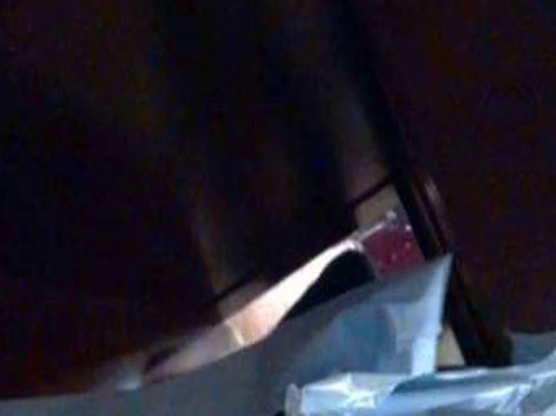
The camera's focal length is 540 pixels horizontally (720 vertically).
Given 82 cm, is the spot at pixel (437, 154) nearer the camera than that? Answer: Yes.
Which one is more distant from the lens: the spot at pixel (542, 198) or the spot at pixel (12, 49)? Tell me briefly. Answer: The spot at pixel (12, 49) is the farther one.
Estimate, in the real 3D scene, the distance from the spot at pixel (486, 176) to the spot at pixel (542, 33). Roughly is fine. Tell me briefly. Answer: The distance is about 8 cm.
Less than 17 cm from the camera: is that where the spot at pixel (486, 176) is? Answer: No.
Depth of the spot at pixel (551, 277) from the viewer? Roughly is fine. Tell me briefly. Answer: Depth: 33 cm.
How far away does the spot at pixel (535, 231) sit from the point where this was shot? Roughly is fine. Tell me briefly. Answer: The depth is 34 cm.
